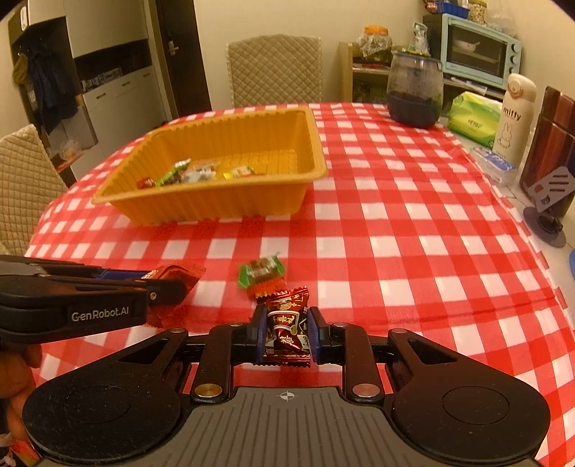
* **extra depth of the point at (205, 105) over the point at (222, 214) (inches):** 100
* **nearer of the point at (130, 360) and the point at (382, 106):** point at (130, 360)
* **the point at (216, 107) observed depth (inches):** 54
